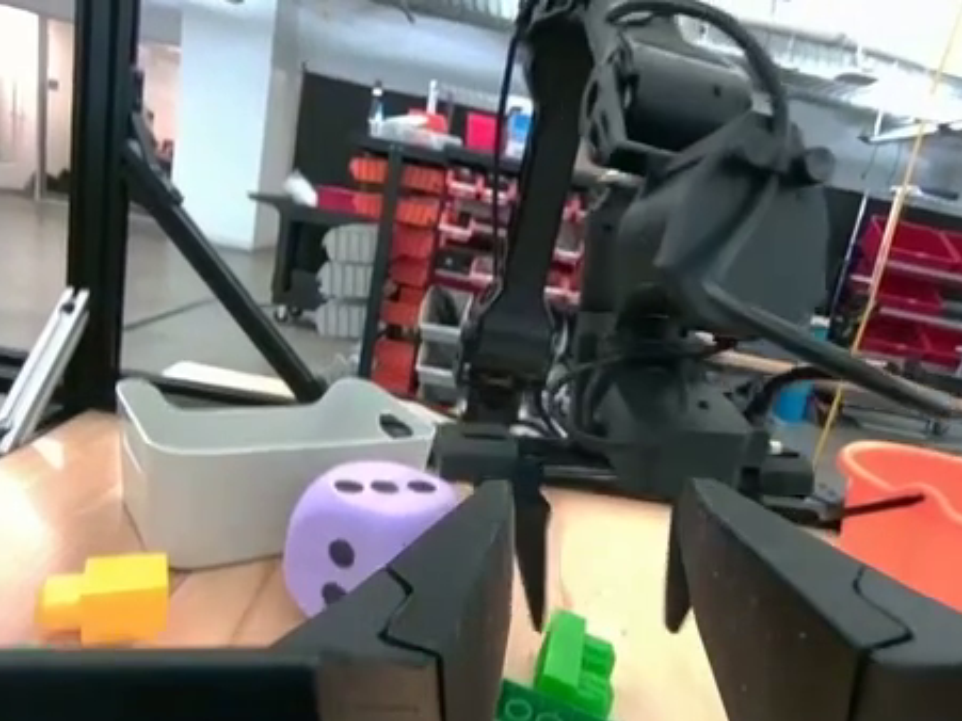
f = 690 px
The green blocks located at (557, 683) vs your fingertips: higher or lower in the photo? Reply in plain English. The green blocks located at (557, 683) is lower in the photo.
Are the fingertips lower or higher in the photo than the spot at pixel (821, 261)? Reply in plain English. In the photo, the fingertips appear lower than the spot at pixel (821, 261).
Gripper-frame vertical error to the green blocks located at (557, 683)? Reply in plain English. The TCP, moving up or down in gripper coordinates to center on the green blocks located at (557, 683), needs to go 20.0 cm down.
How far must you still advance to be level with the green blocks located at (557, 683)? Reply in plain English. Ignoring sideways offset, the green blocks located at (557, 683) is ahead of the fingertips along the gripper's pointing direction by 17.1 cm.
